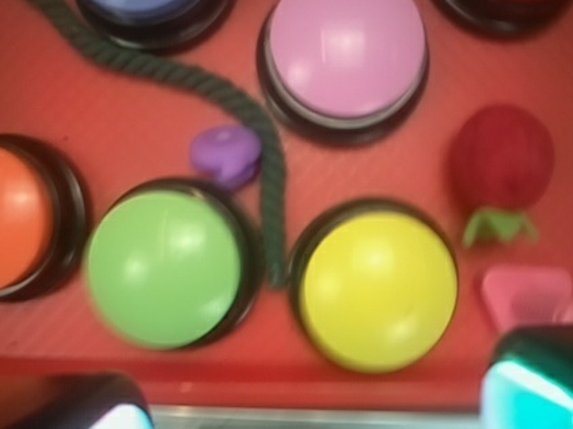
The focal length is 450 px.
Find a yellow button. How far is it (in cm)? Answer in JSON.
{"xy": [379, 287], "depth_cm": 19.7}
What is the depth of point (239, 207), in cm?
21.9
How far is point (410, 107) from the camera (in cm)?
22.1
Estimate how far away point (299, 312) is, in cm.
21.2
